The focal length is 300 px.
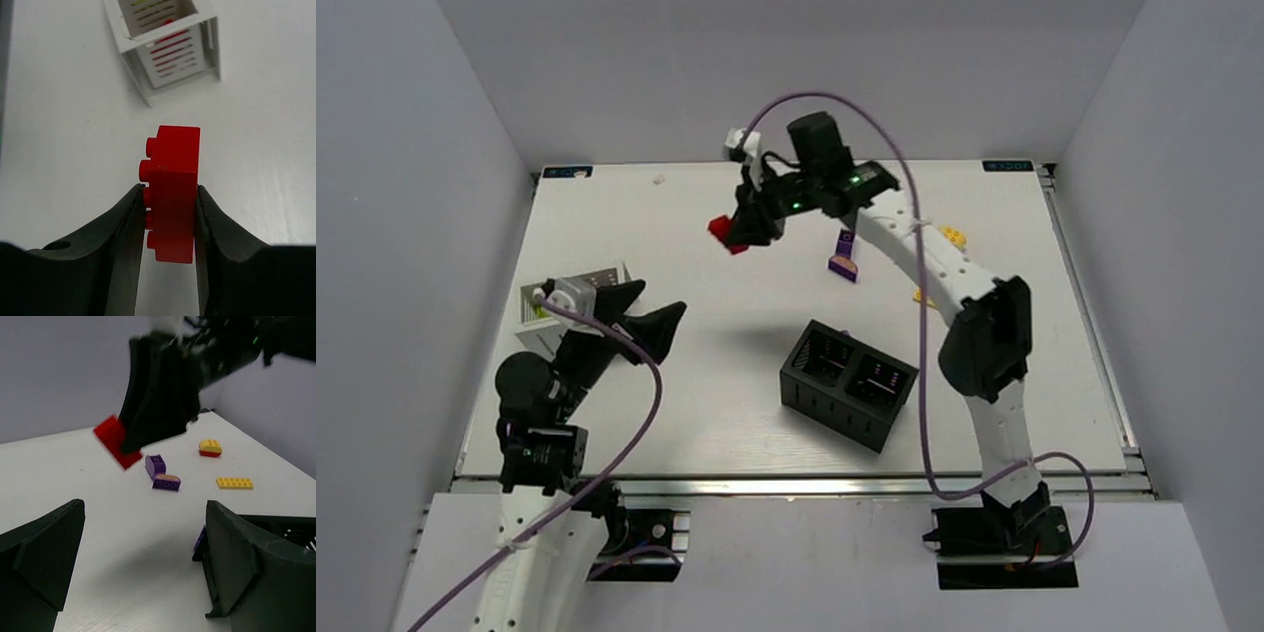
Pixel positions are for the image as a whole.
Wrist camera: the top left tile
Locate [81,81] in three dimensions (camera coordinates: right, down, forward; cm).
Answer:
(-11.8, -11.9, 47.2)

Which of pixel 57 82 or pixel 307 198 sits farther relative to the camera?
pixel 57 82

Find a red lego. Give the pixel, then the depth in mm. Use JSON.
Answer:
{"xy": [172, 162], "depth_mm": 119}

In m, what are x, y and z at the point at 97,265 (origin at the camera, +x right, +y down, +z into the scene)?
(-0.012, 0.022, 0.062)

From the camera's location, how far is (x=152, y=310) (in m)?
0.354

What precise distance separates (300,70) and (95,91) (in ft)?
0.978

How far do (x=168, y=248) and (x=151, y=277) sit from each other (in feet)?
0.790

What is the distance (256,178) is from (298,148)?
0.067 metres

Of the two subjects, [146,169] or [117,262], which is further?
[146,169]

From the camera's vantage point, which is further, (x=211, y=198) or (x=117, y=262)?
(x=211, y=198)

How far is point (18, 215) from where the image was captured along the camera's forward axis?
432 millimetres

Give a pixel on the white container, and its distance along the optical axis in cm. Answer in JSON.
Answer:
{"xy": [166, 35], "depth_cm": 30.4}

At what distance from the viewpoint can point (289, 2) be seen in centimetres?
42.5

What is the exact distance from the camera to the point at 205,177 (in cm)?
38.3

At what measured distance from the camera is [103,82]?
1.514ft

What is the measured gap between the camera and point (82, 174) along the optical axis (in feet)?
1.399

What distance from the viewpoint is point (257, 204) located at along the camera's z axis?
0.358m

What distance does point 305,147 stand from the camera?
36.3 cm

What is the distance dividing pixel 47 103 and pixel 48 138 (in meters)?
0.059
